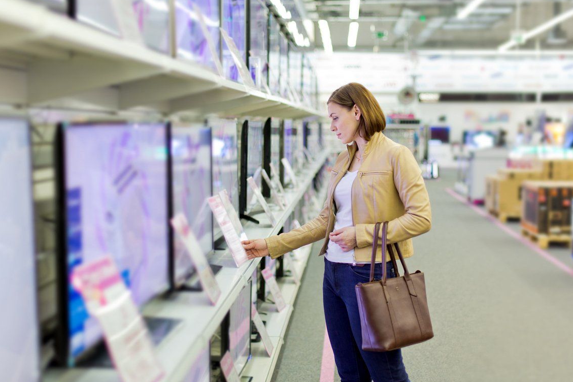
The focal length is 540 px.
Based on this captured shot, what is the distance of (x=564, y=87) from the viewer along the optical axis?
16.3 meters

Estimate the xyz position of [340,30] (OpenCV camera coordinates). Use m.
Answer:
(1.44, -4.30, 14.45)

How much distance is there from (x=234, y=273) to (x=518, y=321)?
9.70 feet

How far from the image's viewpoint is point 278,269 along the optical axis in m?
4.37

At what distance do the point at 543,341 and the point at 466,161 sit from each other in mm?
8472

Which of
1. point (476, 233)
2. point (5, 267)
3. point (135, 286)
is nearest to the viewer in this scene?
point (5, 267)

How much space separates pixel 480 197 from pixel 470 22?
666cm

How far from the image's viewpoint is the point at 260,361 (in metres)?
2.76

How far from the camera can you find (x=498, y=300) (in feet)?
14.8

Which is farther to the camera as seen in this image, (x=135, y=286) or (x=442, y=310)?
(x=442, y=310)

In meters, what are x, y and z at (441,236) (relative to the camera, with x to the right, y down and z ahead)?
(2.06, 0.61, 7.17)

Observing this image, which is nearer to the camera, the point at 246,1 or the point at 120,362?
the point at 120,362

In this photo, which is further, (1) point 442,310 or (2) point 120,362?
(1) point 442,310

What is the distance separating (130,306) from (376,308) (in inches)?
42.5

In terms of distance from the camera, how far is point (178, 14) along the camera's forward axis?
1.45 m

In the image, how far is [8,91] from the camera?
3.53 ft

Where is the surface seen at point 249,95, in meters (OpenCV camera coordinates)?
(-0.15, -0.40, 2.27)

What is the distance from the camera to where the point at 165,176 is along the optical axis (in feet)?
4.42

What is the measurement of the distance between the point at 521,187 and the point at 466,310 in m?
4.40

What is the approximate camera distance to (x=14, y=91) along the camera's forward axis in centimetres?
109

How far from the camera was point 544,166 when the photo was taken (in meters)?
8.09

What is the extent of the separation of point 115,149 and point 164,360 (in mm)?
429

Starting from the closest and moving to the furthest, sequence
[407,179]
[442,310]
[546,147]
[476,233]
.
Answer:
[407,179] → [442,310] → [476,233] → [546,147]
